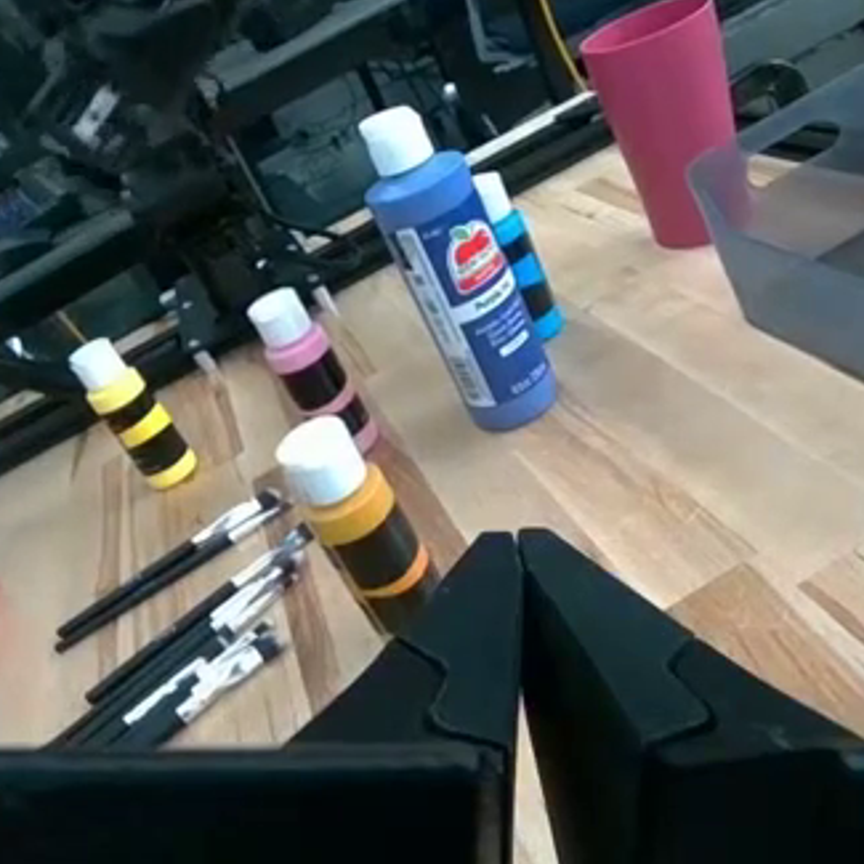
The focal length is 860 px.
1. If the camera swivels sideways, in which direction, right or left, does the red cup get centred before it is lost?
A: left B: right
B
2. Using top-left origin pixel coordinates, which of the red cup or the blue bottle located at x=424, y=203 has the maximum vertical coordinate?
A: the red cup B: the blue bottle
B
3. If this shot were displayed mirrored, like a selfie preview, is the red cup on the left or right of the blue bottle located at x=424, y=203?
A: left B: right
A
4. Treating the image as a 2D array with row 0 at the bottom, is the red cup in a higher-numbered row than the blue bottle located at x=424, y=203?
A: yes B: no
A
